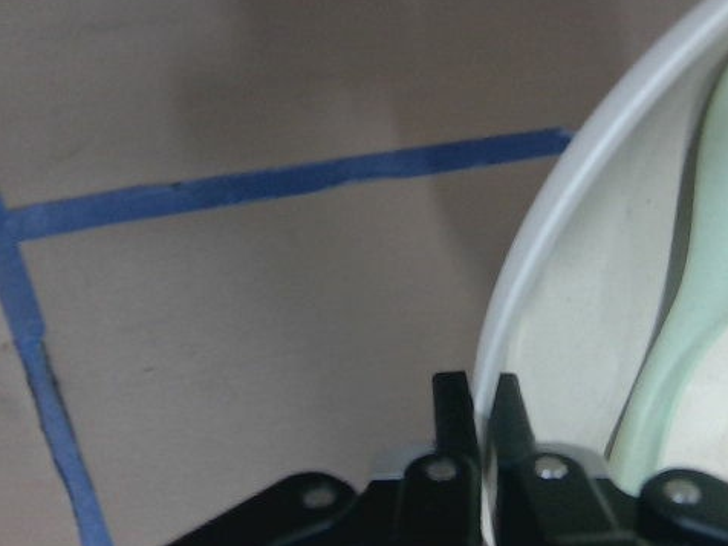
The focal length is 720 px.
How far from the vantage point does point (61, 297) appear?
8.84 inches

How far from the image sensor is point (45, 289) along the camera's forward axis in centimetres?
22.2

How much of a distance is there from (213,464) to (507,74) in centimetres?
17.1

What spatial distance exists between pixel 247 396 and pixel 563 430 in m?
0.114

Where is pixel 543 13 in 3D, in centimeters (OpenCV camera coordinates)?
(5.5, -8.1, 21.5)

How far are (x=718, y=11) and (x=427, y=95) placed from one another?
0.092m

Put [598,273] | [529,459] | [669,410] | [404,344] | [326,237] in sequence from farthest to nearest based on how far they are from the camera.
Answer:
[404,344]
[326,237]
[669,410]
[598,273]
[529,459]

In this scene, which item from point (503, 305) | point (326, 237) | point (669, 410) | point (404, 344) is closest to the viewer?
point (503, 305)

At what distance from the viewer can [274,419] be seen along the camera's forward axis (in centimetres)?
26.4

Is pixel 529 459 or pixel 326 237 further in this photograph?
pixel 326 237

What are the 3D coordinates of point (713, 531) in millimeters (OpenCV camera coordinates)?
(47, 35, 94)

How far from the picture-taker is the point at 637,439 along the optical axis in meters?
0.202

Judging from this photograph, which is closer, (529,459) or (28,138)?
(529,459)

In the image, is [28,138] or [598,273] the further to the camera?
[28,138]

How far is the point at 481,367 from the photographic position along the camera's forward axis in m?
0.151

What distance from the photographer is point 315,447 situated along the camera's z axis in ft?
0.902

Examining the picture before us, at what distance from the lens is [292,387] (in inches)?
10.22

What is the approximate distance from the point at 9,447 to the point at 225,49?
14.8cm

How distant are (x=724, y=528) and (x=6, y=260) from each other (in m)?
0.198

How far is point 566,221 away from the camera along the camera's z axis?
0.495 feet

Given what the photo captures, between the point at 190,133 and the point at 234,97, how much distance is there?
0.055 ft

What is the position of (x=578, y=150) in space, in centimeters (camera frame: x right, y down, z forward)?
(4.7, -2.7, 15.1)

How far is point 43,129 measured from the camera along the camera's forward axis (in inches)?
7.89
